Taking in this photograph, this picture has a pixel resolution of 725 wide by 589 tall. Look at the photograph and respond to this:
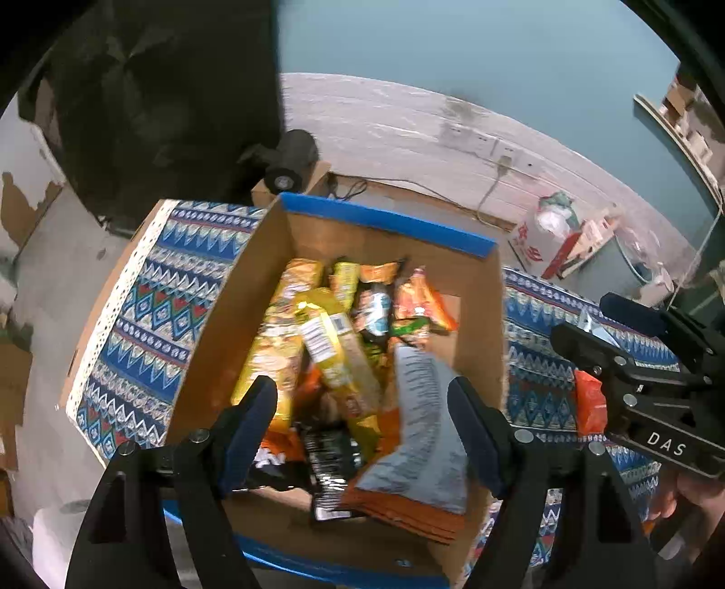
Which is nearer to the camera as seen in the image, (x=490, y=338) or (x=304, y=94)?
(x=490, y=338)

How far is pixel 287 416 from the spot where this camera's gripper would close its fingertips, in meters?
0.075

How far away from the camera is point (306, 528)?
0.638ft

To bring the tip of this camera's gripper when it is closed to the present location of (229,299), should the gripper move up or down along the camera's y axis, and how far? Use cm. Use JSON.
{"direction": "up", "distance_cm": 4.0}

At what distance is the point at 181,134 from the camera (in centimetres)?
39.0

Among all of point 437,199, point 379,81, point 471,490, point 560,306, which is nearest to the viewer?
point 471,490

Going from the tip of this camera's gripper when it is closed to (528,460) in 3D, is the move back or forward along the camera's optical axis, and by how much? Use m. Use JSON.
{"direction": "back", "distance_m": 0.072}

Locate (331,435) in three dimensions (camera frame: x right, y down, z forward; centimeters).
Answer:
(-2.6, 11.5, 22.6)

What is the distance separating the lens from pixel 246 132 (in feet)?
1.948

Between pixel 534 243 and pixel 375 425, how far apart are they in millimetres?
770

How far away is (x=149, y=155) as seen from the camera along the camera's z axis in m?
0.361

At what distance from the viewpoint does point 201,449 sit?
0.063 metres

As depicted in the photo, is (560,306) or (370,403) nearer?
(370,403)

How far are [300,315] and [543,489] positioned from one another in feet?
0.662

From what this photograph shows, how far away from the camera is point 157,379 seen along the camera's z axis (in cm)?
26.6

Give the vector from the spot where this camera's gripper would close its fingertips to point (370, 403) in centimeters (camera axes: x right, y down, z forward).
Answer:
(0.8, 4.1, 7.6)

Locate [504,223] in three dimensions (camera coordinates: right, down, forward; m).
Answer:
(0.529, -0.301, 0.893)

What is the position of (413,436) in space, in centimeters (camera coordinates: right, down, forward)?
(3.2, 7.9, 15.3)

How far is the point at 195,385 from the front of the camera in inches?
7.05

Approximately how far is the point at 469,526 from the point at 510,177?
0.917m

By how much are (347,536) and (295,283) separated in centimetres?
26.2

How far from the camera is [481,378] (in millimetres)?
213

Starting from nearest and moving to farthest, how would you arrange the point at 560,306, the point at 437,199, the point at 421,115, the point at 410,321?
the point at 410,321
the point at 560,306
the point at 421,115
the point at 437,199

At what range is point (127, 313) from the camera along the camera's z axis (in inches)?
11.44

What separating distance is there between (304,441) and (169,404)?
176 millimetres

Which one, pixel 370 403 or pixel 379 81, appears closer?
pixel 370 403

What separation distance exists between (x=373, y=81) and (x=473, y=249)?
0.660 meters
